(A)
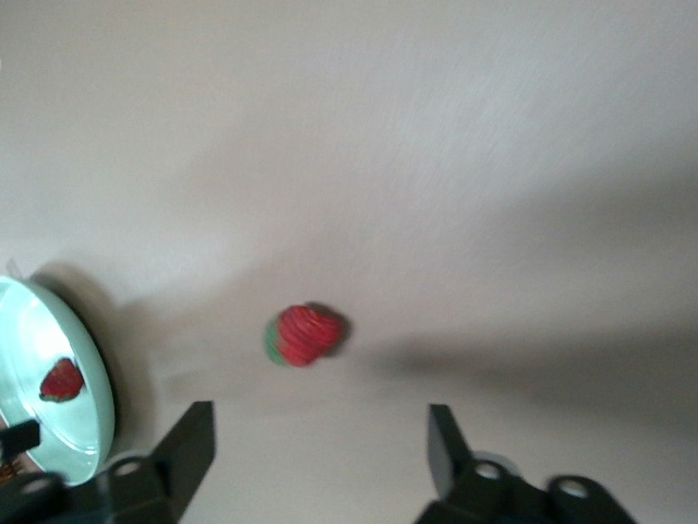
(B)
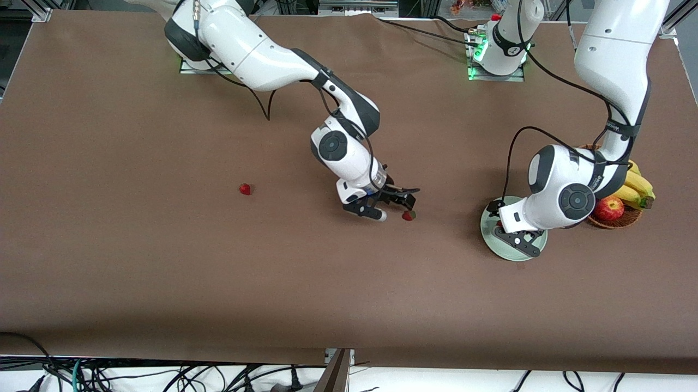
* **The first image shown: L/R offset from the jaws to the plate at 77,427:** Left: 25.8 centimetres
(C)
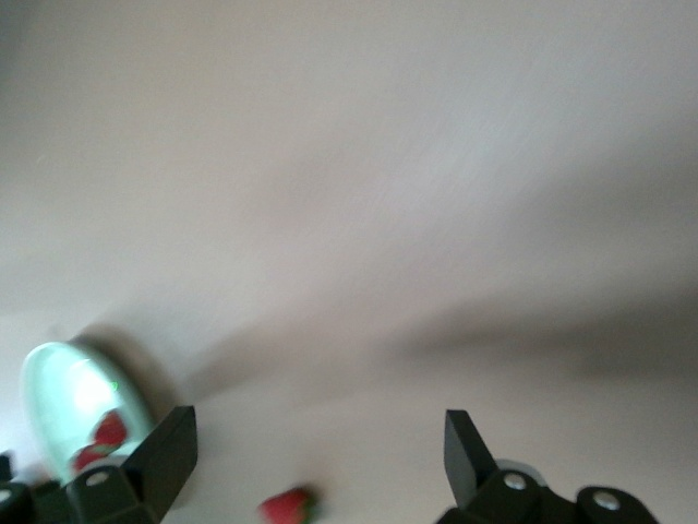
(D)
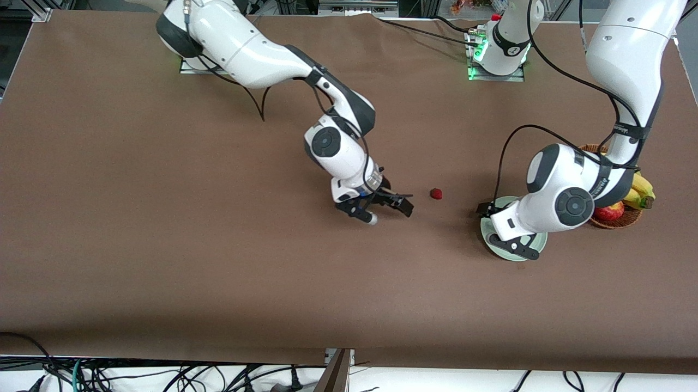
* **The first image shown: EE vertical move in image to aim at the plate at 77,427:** Down
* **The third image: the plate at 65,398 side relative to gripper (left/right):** Left
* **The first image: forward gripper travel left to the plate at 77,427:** 23.8 centimetres
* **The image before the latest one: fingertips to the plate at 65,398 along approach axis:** 27.6 centimetres
